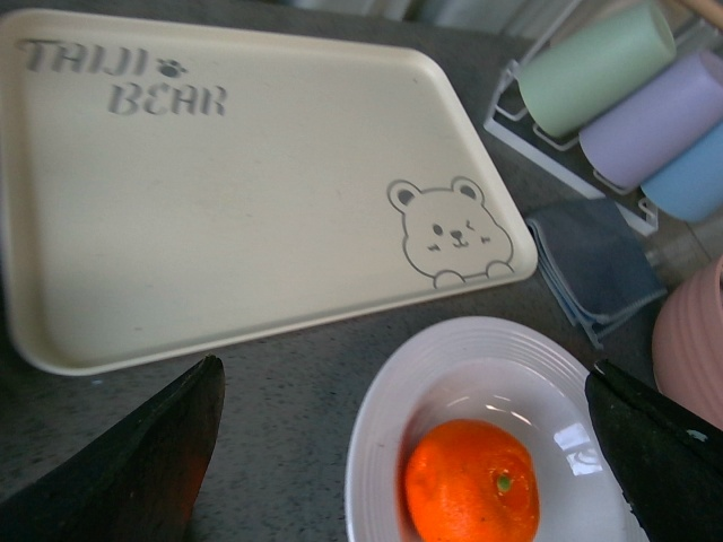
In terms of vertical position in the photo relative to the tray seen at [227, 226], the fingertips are further down.
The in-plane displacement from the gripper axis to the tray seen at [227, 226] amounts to 0.099 m to the left and 0.054 m down.
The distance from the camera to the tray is 0.307 m.
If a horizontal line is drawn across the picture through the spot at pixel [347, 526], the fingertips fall above it.
